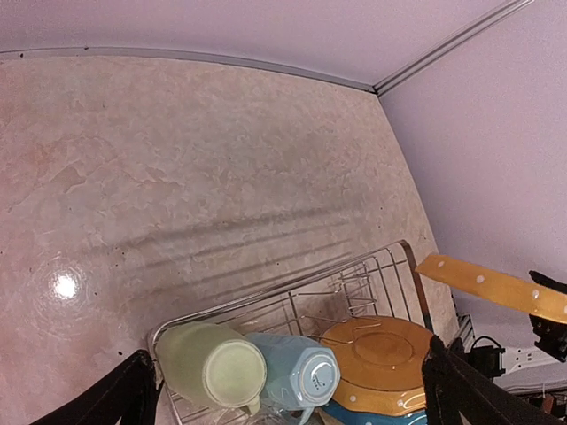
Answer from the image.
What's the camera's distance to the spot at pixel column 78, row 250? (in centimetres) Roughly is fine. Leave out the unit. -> 28
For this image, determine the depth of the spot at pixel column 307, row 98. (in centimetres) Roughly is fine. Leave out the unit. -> 61
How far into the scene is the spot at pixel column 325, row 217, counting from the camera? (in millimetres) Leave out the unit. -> 529
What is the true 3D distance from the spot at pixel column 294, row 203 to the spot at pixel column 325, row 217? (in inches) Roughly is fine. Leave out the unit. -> 3
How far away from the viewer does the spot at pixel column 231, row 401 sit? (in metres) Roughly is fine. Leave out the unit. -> 0.21
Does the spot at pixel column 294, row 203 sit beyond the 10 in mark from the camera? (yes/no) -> yes
